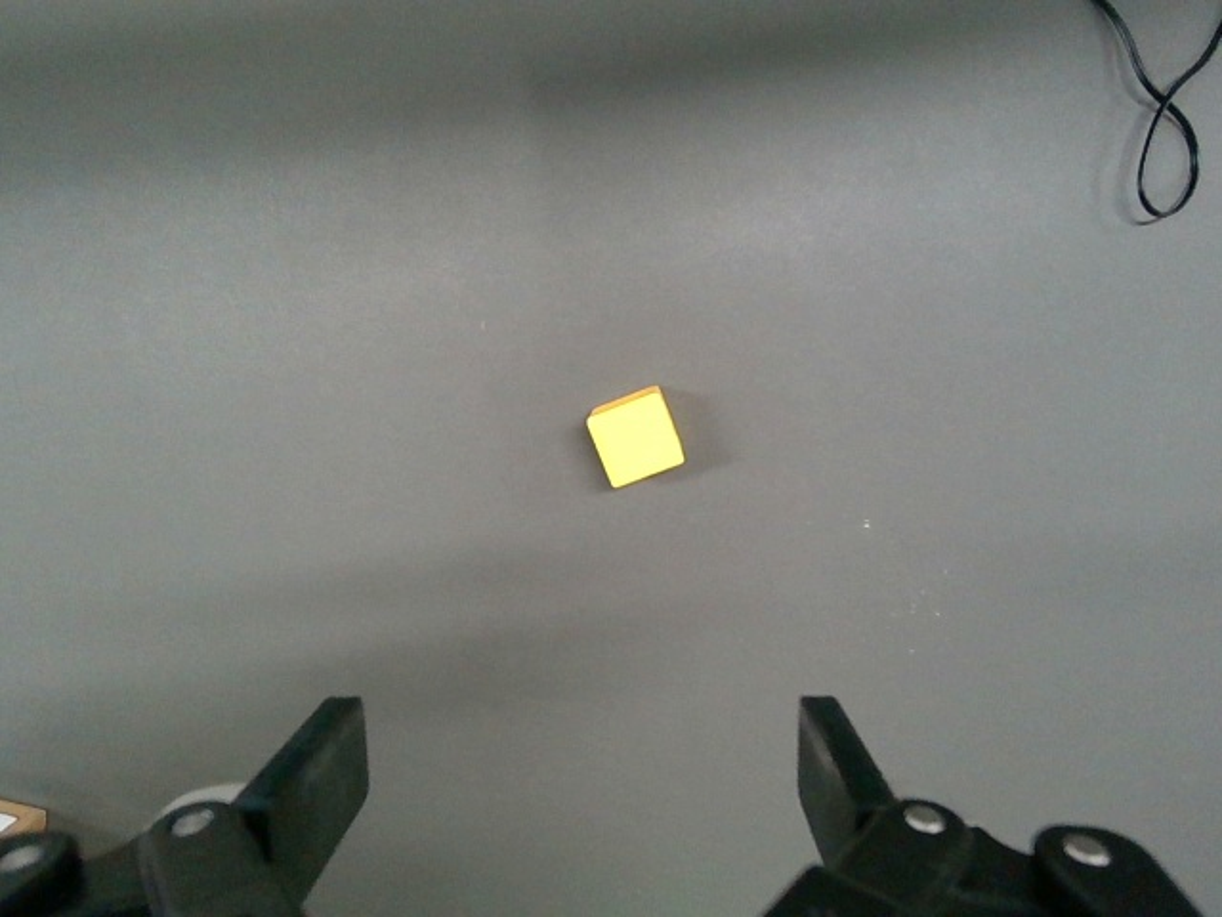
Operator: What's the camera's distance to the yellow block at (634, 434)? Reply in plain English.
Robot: Measured from the camera, the yellow block at (634, 434) is 19.0 in away.
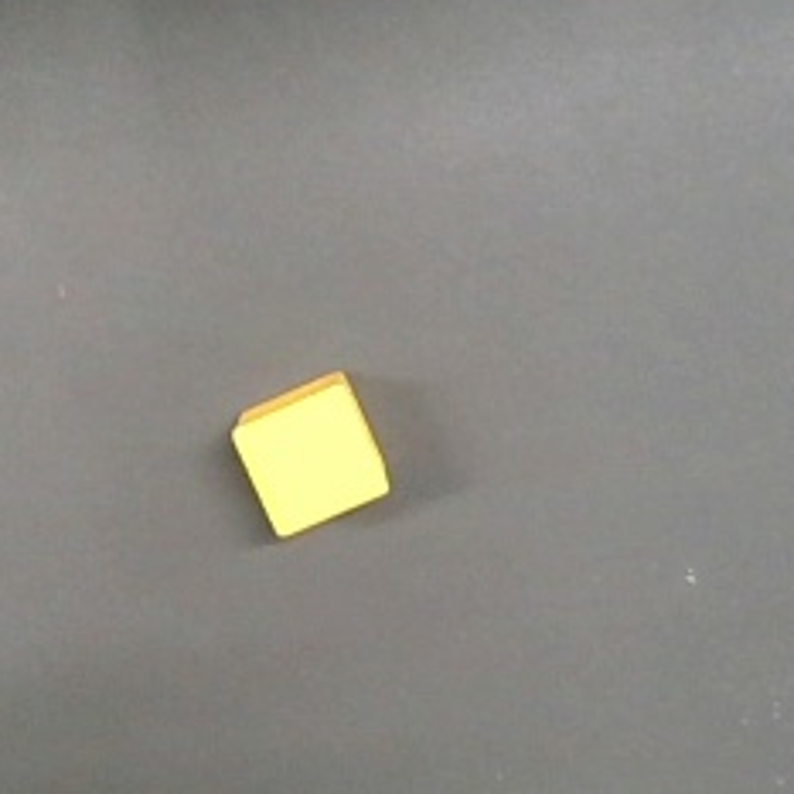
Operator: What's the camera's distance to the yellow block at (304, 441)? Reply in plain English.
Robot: Measured from the camera, the yellow block at (304, 441) is 21.4 in away.
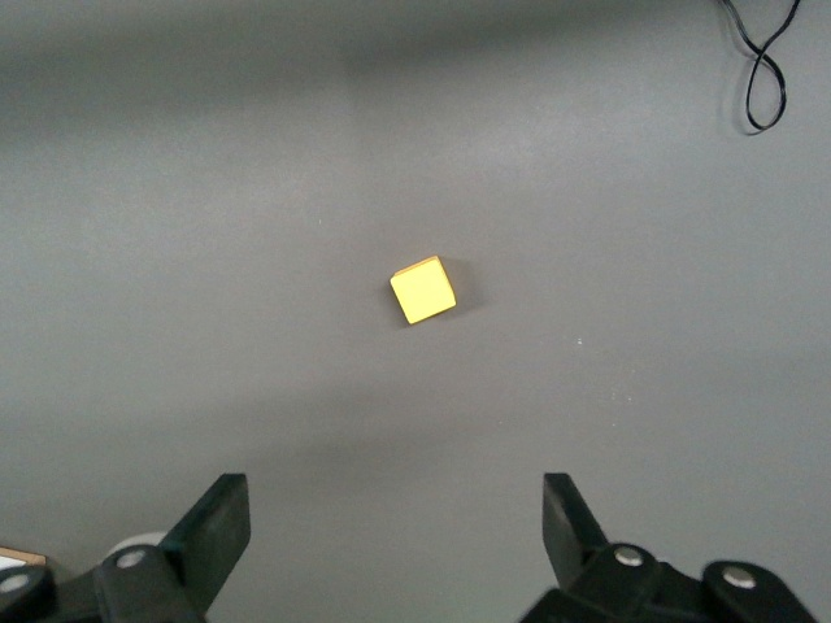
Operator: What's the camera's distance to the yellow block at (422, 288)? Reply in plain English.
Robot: Measured from the camera, the yellow block at (422, 288) is 19.5 in away.
